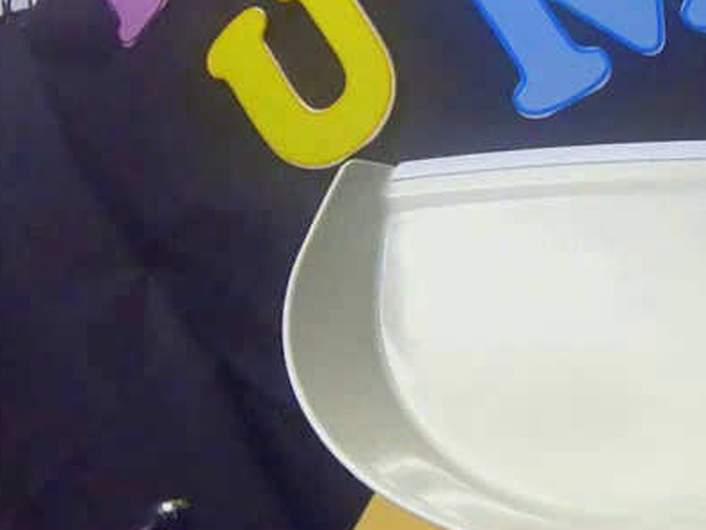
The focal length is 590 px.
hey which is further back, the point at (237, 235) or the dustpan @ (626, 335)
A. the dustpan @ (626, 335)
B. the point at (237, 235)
B
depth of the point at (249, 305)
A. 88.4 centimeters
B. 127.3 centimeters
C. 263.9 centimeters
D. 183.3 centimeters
A
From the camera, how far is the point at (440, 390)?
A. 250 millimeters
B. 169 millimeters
B
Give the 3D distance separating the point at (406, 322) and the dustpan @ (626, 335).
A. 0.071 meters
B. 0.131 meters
A
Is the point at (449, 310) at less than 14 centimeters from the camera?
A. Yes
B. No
B
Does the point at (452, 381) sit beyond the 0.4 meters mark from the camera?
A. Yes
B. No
B
